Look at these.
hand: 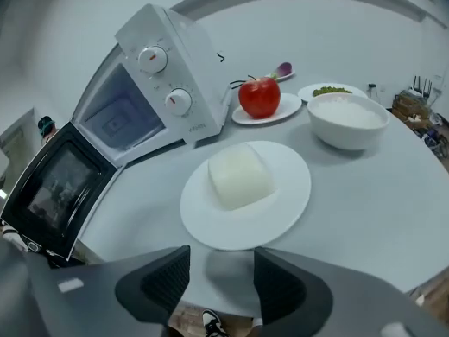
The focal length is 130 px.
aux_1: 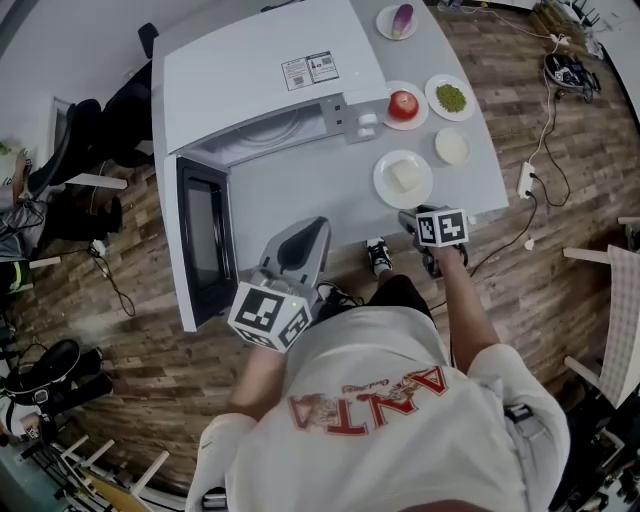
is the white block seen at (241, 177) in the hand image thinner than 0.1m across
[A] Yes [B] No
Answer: A
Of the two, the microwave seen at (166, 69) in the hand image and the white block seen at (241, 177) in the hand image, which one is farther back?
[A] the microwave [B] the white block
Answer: A
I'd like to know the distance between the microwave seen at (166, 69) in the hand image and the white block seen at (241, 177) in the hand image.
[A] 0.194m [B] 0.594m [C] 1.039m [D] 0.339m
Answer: A
